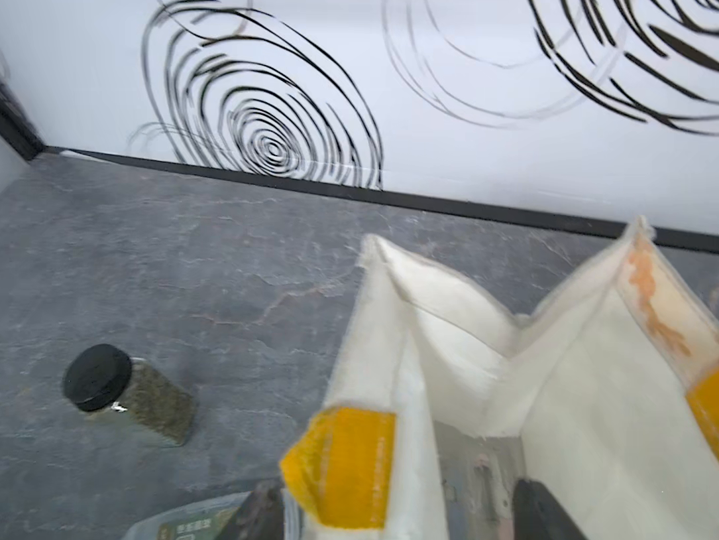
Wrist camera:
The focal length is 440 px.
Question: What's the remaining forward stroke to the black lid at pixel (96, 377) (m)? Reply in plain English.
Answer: Moving straight along its axis, the tool tip reaches the level of the black lid at pixel (96, 377) after 0.175 m.

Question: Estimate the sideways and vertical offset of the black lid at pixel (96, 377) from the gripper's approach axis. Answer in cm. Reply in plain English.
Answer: To center the black lid at pixel (96, 377) on the tool axis, the gripper moves 21.2 cm to the left and 12.4 cm down.

